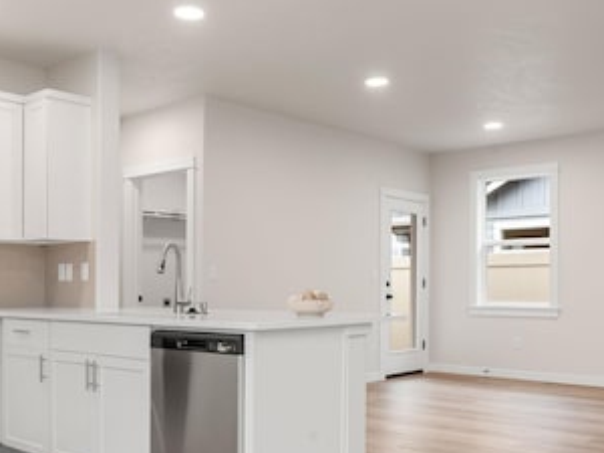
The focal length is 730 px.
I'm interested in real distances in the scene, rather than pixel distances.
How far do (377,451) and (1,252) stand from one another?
2824 mm

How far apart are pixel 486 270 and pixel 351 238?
1896mm

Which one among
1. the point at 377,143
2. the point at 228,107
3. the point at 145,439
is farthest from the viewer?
the point at 377,143

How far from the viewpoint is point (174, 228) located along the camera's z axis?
7.85 meters

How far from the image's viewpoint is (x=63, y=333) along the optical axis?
3774 mm

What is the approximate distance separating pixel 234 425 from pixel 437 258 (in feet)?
20.3

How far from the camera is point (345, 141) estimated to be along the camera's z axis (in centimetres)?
757

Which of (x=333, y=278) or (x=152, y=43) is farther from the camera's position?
(x=333, y=278)

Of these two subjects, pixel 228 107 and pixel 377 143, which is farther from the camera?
pixel 377 143

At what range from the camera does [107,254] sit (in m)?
4.80

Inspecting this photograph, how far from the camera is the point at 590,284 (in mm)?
7497

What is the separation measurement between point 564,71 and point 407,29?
1.55 m

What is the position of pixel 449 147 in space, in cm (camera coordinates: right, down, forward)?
(170, -88, 847)

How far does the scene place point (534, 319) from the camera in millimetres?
7867

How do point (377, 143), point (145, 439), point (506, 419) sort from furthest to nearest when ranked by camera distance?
point (377, 143), point (506, 419), point (145, 439)

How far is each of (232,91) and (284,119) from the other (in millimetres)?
923

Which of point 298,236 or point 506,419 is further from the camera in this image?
point 298,236

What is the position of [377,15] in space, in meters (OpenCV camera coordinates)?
(0.45, -1.23, 4.42)

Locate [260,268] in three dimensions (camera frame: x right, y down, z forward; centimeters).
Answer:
(-37, 38, 651)

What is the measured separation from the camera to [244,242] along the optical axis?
6401mm

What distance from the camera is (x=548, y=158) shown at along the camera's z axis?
792cm

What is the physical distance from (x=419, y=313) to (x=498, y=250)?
3.78 ft

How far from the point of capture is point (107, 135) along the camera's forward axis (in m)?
4.85
